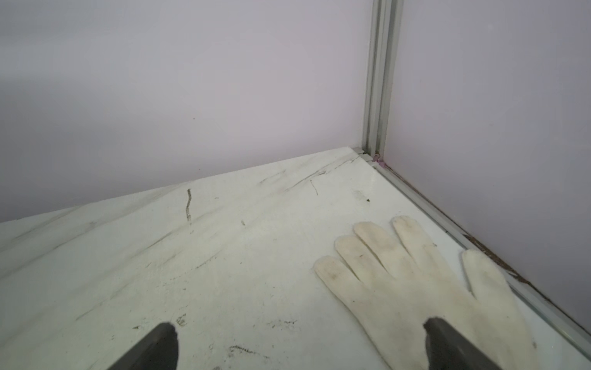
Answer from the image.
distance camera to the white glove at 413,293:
23.0 centimeters
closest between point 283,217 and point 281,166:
point 283,217
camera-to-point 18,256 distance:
29.7 centimeters
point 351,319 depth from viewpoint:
21.9 centimeters
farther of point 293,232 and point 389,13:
point 389,13
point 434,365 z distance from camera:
8.7 centimeters
